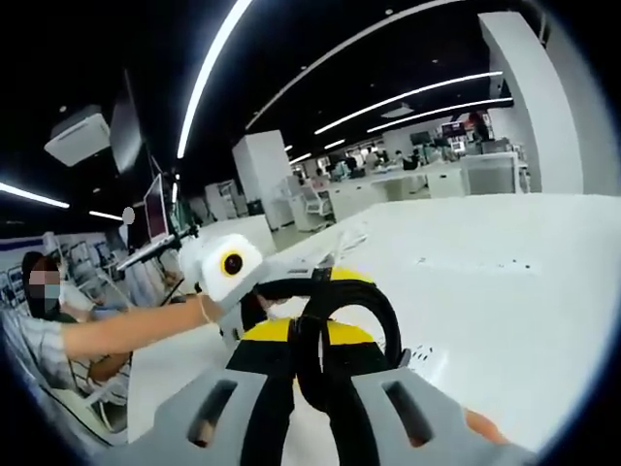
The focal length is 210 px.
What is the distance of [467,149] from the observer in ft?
10.647

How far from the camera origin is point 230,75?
7.074 feet

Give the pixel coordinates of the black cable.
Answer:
(390, 324)

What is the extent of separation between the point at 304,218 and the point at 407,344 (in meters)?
3.583

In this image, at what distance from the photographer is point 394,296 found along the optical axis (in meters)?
0.303

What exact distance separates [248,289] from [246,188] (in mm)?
4956

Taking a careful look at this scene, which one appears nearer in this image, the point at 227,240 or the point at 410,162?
the point at 227,240

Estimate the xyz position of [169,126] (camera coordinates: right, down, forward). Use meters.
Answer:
(-2.506, -1.896, 2.679)

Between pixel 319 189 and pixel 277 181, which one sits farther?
pixel 277 181

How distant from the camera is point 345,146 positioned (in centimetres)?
486.1

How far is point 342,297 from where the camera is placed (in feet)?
0.420

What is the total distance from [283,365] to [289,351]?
0.011 m

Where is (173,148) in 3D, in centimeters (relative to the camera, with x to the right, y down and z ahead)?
(-295.0, -183.1, 346.3)

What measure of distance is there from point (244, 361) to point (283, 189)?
435.7cm

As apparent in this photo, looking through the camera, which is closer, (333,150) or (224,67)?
(224,67)

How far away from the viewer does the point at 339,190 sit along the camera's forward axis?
2.886 metres

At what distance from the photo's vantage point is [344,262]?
48.1 centimetres

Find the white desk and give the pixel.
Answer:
(505,292)

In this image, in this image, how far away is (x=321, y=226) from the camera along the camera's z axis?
3.525 m
